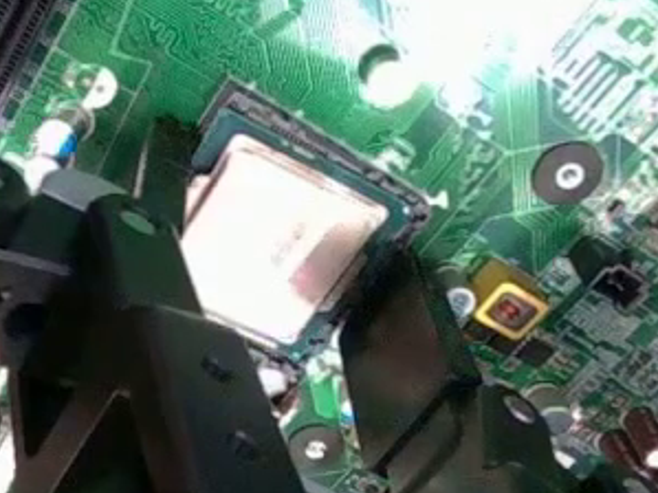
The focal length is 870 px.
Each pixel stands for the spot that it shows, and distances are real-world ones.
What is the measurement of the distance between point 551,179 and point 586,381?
48 millimetres

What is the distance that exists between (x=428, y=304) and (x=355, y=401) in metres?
0.022

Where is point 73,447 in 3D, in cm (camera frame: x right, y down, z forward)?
(-2.7, 2.2, 9.0)

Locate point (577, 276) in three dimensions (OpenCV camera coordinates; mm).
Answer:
(46, 6, 169)

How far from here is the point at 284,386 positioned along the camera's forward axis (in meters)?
0.173

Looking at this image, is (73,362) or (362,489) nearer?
(73,362)

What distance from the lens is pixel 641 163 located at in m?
0.159

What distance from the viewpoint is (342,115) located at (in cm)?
14.7

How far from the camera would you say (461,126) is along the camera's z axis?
151 mm

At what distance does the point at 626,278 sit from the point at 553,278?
13 millimetres

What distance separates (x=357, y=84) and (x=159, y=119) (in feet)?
0.108

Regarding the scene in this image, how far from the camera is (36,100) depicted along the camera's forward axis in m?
0.140

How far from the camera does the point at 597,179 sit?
15.9 cm

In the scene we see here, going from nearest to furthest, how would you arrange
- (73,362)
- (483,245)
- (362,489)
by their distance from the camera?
1. (73,362)
2. (483,245)
3. (362,489)

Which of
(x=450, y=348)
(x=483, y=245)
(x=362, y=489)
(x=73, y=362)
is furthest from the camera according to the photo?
(x=362, y=489)

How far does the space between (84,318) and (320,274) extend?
0.063 metres

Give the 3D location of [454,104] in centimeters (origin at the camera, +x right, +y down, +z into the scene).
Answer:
(2.0, -2.3, 14.9)

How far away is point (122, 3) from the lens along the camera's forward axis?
0.134 m

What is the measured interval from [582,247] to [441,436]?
56 mm

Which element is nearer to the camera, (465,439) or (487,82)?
(465,439)

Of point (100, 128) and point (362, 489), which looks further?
point (362, 489)

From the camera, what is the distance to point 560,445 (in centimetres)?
19.2

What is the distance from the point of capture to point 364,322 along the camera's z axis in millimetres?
158
